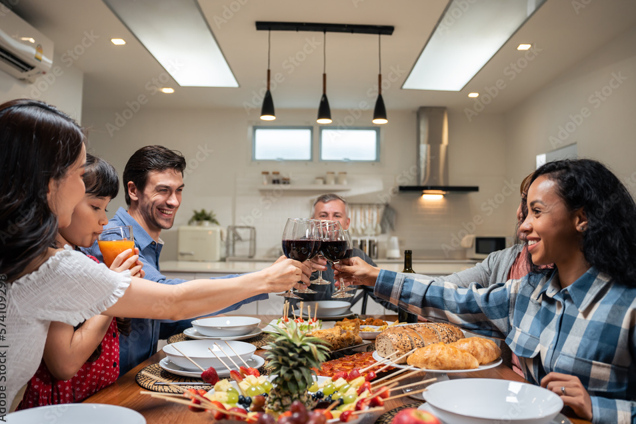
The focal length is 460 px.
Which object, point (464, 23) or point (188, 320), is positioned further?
point (464, 23)

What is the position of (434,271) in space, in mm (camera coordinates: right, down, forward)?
(1099, 563, 4334)

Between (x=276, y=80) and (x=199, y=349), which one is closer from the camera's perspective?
(x=199, y=349)

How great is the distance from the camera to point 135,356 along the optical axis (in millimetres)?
1672

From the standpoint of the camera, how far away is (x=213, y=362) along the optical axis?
1181 millimetres

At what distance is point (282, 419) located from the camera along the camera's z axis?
646 mm

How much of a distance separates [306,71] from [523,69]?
2.12 meters

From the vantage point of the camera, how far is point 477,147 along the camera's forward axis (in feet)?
20.0

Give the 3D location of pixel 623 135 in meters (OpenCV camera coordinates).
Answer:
(2.41, -0.61, 3.61)

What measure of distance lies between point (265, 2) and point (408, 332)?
2.74 meters

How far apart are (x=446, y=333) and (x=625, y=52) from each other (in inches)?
134

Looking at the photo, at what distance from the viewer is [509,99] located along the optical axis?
5452 mm

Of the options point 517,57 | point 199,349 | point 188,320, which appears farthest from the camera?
point 517,57

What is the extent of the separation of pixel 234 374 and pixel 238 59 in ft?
12.4

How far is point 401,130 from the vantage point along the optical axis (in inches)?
239

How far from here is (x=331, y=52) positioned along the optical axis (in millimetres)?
4106

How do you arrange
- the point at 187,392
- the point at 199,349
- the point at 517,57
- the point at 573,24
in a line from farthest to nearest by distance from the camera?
the point at 517,57 → the point at 573,24 → the point at 199,349 → the point at 187,392

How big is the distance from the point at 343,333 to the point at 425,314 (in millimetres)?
281

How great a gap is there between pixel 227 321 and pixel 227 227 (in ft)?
14.1

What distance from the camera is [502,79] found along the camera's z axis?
15.5ft

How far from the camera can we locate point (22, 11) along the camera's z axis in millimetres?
3371

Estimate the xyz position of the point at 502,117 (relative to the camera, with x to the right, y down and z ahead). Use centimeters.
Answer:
(247, -126, 612)
